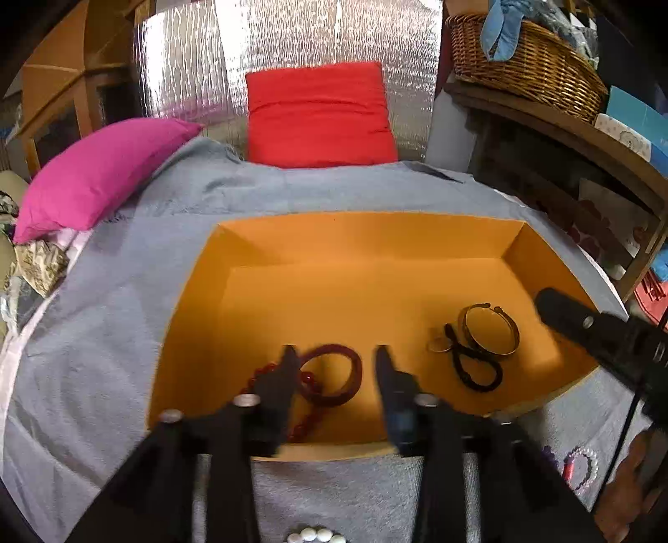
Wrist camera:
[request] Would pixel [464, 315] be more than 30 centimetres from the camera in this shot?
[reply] No
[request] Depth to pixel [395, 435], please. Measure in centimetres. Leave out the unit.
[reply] 6.5
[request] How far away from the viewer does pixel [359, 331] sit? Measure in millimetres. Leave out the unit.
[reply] 216
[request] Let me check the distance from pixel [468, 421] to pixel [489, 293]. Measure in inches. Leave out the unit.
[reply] 9.0
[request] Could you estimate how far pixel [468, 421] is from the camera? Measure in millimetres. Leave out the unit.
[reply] 63
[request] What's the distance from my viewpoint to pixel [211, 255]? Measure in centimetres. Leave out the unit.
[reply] 21.6
